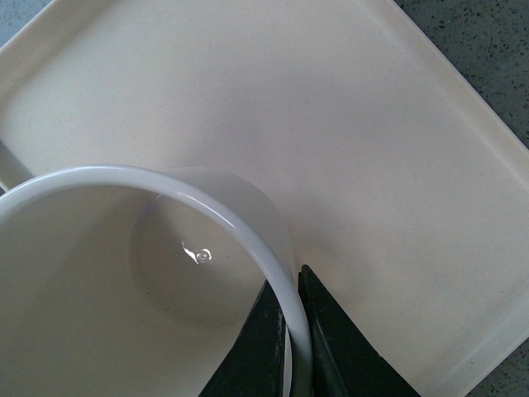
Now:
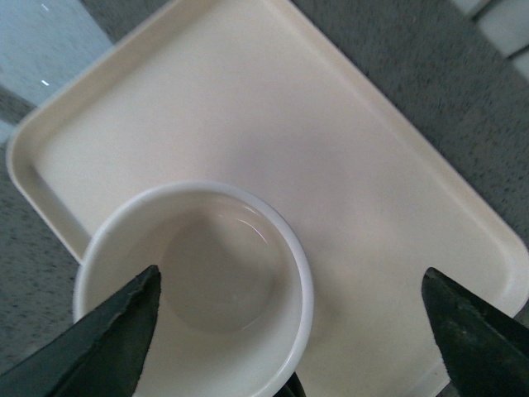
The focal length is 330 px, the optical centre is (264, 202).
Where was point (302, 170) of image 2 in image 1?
[320, 129]
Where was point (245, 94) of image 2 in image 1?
[250, 33]
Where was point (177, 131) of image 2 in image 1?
[166, 80]
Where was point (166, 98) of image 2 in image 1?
[151, 39]
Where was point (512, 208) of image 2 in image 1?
out of view
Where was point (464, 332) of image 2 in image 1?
on the gripper
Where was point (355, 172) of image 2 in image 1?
[385, 131]
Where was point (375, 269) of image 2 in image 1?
[406, 246]
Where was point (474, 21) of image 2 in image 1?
out of view
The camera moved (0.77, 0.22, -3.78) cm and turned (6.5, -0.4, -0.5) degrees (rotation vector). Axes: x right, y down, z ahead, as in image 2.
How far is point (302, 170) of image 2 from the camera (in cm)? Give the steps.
In image 1: (320, 129)
Lens distortion: small
With the camera's turn undone = (320, 129) rotated by (-6.5, 0.4, 0.5) degrees = (322, 168)
Shift in x = 322 - 302 = 20 px
Pixels from centre = 322 - 264 = 58 px
Depth = (focal length × move right - pixels from centre × move ahead) / shift = (330 × 0.77 - 58 × (-3.78)) / 20 = (254.1 - (-219.24)) / 20 = 473.34 / 20 = 23.7 cm
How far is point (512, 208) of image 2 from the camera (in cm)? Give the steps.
In image 1: out of view, so can't triangulate
Estimated depth ≈ 22.9 cm
